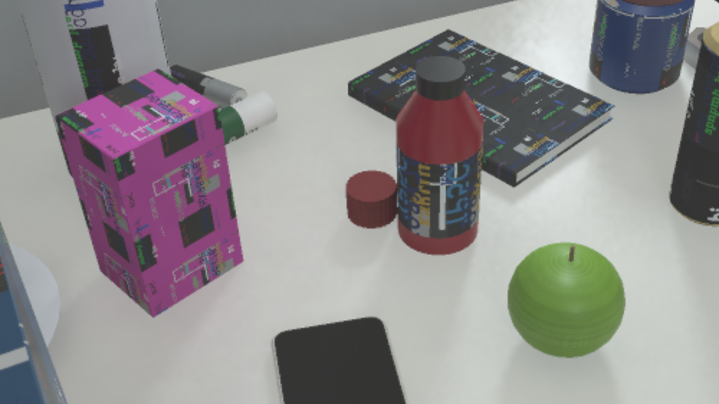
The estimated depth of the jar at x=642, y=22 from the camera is 72.3 centimetres.
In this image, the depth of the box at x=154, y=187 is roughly 54.7 centimetres.
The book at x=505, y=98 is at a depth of 74.8 centimetres.
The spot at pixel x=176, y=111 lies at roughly 55.0 centimetres from the camera.
